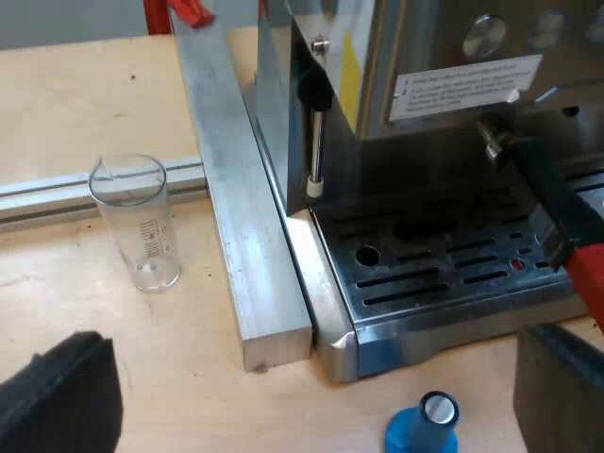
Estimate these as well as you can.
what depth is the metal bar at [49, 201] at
roughly 49.4 centimetres

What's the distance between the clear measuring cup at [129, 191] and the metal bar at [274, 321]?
roughly 14.8 centimetres

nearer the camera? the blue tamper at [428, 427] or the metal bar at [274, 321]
the blue tamper

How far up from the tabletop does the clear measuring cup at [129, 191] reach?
roughly 11.3 centimetres

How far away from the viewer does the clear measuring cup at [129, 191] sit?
roughly 43.4 centimetres

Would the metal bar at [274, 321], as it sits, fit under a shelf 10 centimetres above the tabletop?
yes

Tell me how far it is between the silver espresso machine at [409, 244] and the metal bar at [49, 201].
roughly 30.7 centimetres

